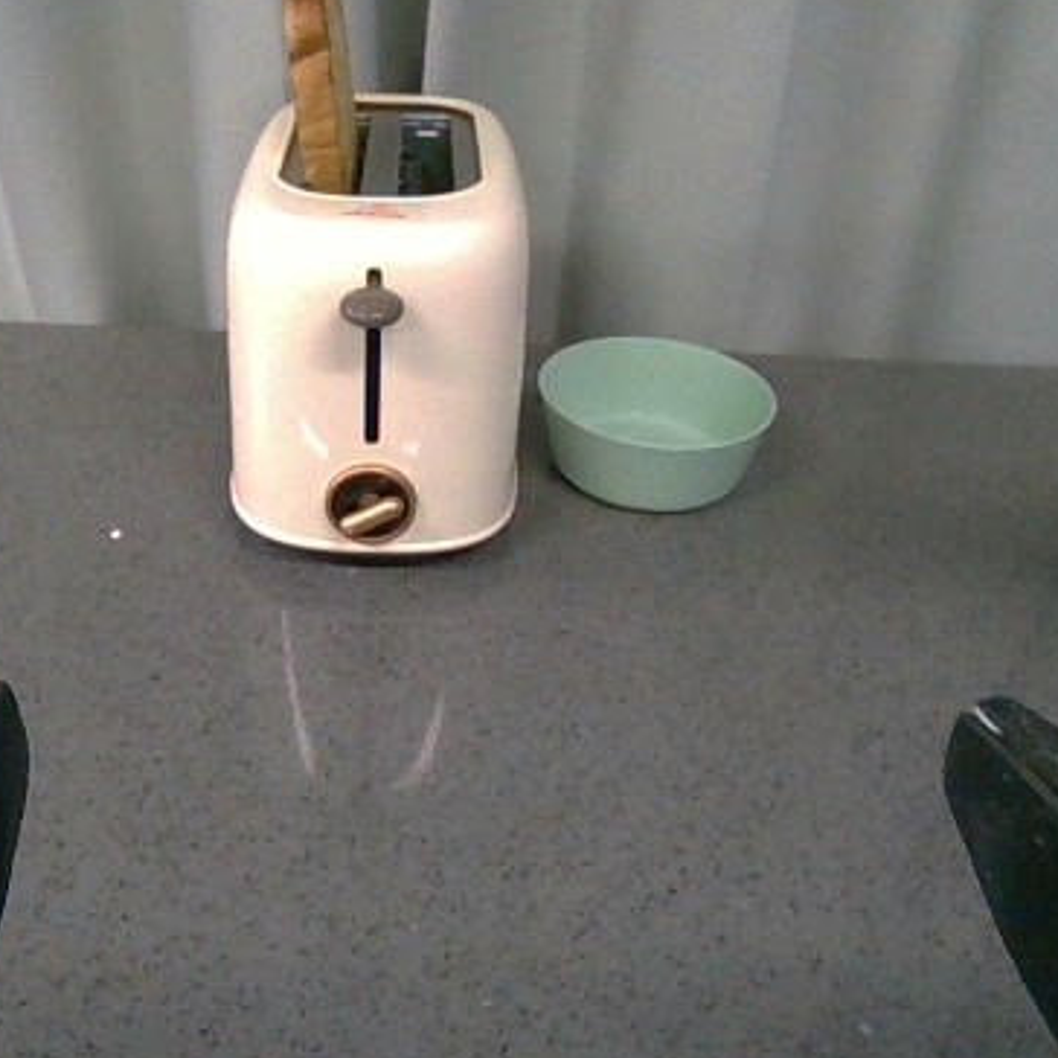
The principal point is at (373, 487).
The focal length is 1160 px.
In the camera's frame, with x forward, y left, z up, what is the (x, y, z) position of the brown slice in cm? [48.2, 2.6, 20.1]
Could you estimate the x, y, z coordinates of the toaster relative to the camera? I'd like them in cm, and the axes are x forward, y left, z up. [43.9, 0.1, 7.1]
